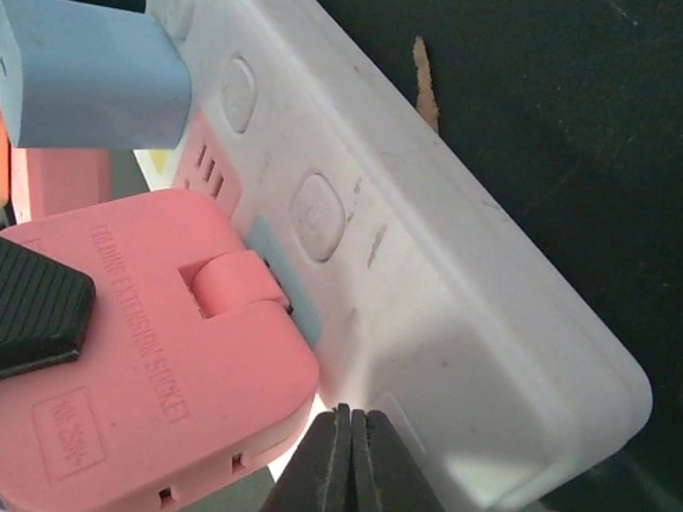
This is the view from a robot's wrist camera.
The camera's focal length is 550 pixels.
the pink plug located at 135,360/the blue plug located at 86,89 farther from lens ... blue plug
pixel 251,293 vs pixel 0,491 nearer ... pixel 0,491
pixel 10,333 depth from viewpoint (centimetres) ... 8.7
